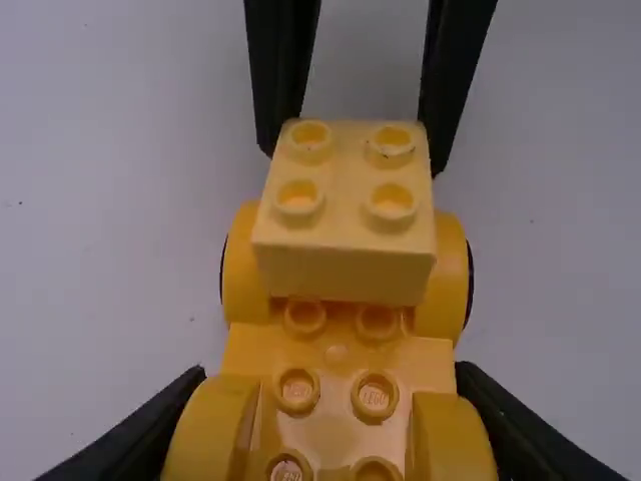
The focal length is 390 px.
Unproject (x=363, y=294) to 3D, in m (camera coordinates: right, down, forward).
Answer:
(0.007, 0.010, 0.078)

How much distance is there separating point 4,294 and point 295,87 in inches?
4.12

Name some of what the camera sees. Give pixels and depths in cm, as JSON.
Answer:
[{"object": "pale yellow block", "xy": [345, 215], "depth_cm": 7.2}]

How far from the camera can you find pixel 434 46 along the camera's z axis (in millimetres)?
79

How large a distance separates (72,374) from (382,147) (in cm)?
9.9

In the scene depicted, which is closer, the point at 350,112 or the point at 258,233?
the point at 258,233

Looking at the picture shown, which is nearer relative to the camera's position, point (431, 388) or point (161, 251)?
point (431, 388)

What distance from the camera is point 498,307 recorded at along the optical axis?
11.8 cm

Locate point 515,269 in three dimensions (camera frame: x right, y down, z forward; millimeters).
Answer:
(60, 8, 126)

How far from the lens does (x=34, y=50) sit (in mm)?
180

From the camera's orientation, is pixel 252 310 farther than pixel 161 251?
No

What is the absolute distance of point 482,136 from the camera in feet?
0.52

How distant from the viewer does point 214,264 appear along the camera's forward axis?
12.3 centimetres

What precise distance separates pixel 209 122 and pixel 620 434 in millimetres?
168

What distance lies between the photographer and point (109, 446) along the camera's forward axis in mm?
59

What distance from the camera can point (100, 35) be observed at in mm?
188

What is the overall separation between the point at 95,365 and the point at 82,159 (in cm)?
8.1

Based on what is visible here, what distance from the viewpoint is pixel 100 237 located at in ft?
0.41
